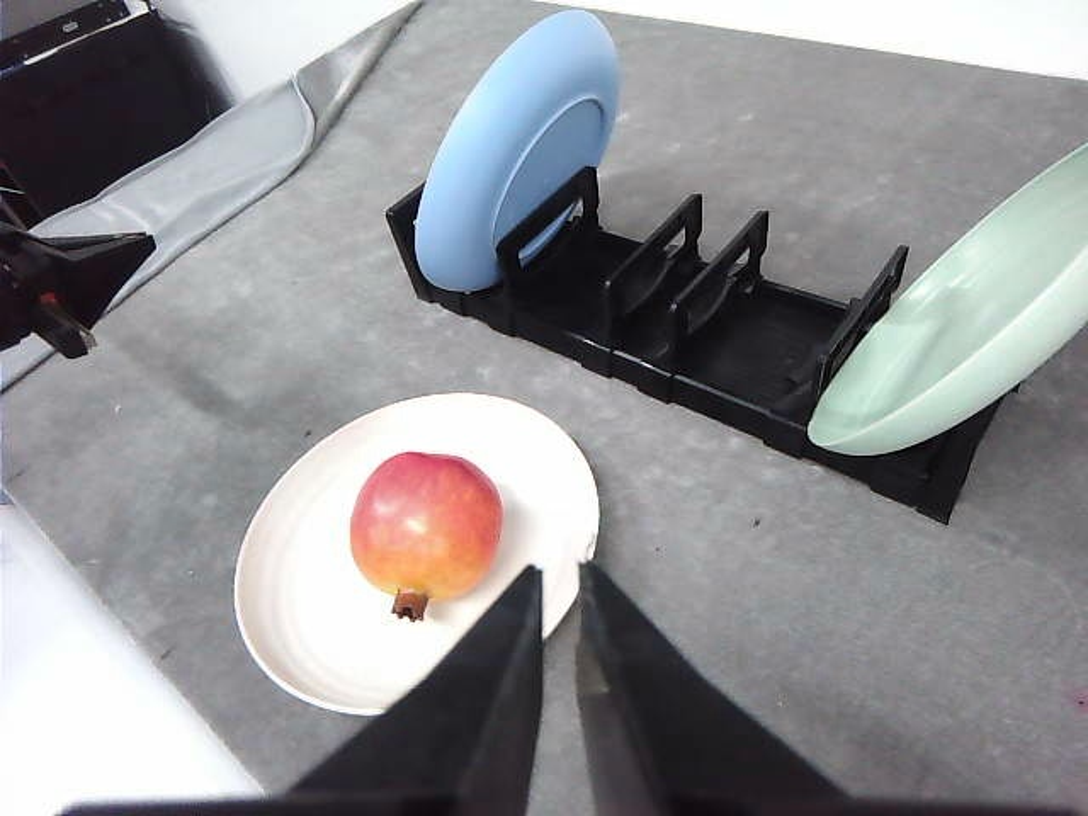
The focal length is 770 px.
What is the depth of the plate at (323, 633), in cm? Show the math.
Real size ≈ 20.3 cm
Opposite edges: (240, 625), (586, 464)
Apparent size = √((586 - 240)² + (625 - 464)²) = 382 px
Depth = focal length × real size / apparent size = 770 × 20.3 / 382 = 40.9 cm
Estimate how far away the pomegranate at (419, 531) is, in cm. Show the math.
Real size ≈ 7.8 cm
Opposite edges: (364, 575), (488, 477)
Apparent size = √((488 - 364)² + (575 - 477)²) = 158 px
Depth = focal length × real size / apparent size = 770 × 7.8 / 158 = 38.0 cm
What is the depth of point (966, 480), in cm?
38.2
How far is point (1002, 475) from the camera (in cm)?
41.0
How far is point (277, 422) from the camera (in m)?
0.536
